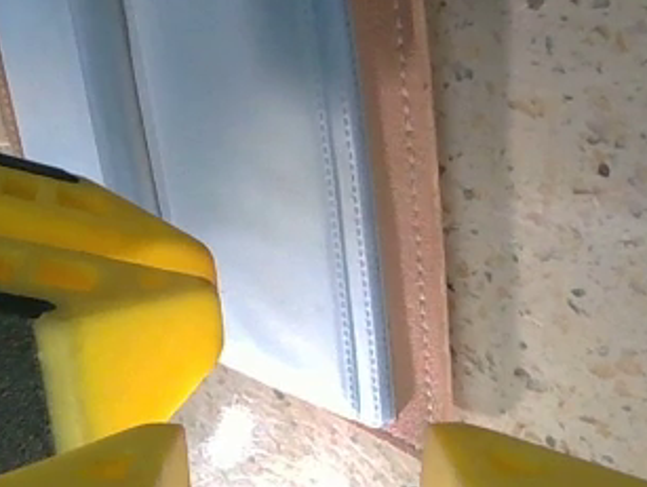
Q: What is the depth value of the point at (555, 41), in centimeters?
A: Around 12.1 cm.
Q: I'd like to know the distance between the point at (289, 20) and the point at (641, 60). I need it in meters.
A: The distance is about 0.059 m.
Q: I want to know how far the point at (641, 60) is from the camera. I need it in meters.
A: Somewhere near 0.113 m.
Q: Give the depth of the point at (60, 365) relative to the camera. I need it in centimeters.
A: I'd estimate 11.7 cm.
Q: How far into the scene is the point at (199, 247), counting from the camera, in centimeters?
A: Around 16.1 cm.
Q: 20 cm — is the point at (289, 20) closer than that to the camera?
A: Yes.
